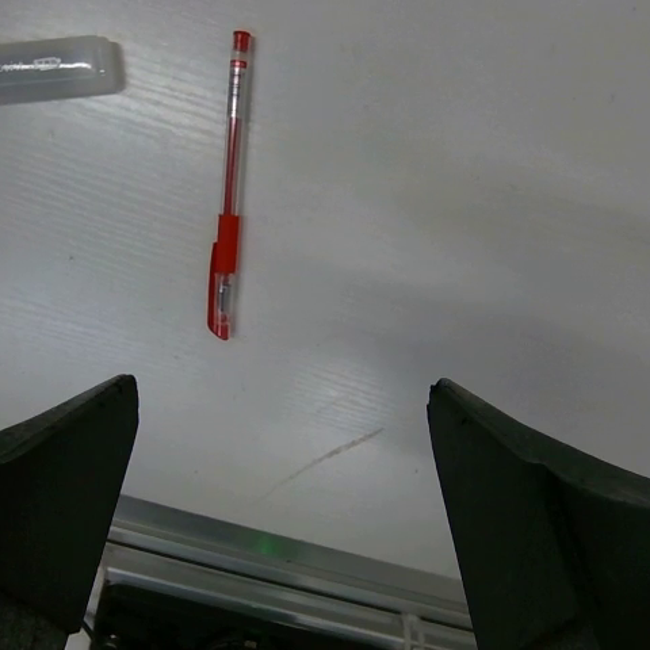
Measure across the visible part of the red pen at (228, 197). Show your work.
Physical size ≈ 14.7 cm
Endpoints: (219, 336), (239, 32)
Size in the image = √((239 - 219)² + (336 - 32)²) = 305 px
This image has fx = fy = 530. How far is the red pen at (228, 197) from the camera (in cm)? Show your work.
Depth = focal length × physical size / size in the image = 530 × 14.7 / 305 = 25.5 cm
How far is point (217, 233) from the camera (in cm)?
27.4
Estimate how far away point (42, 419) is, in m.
0.109
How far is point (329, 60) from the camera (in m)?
0.248
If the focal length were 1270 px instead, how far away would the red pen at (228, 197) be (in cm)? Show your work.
Depth = focal length × physical size / size in the image = 1270 × 14.7 / 305 = 61.2 cm
